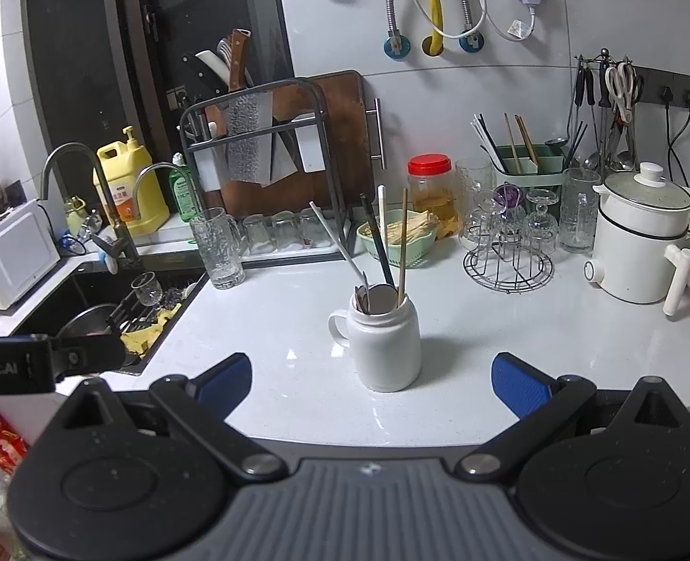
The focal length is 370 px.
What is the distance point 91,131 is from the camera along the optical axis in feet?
3.31

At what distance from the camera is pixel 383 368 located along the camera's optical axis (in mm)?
442

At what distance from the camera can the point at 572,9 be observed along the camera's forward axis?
52.2 cm

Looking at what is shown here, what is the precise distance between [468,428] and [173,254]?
88.9cm

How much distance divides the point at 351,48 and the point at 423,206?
0.38m

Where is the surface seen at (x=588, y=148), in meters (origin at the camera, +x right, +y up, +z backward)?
(0.528, 0.286, -0.650)

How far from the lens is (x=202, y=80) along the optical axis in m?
0.61

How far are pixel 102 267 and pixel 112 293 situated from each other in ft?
0.30

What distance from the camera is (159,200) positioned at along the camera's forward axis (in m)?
1.05

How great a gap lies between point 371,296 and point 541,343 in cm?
26.6

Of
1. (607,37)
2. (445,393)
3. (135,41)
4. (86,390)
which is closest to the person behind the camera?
(86,390)

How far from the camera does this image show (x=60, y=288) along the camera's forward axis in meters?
1.00

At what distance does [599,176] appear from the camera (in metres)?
0.56

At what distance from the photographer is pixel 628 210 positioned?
423 millimetres

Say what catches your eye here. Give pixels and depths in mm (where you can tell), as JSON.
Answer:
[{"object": "white mug", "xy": [384, 340], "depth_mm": 415}, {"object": "white pot", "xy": [638, 240], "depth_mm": 429}, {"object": "wire glass rack", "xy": [509, 268]}]

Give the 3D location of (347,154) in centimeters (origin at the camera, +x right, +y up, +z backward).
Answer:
(0.2, 26.4, -75.7)

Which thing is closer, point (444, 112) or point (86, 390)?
point (86, 390)

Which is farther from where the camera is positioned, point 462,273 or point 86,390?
point 462,273
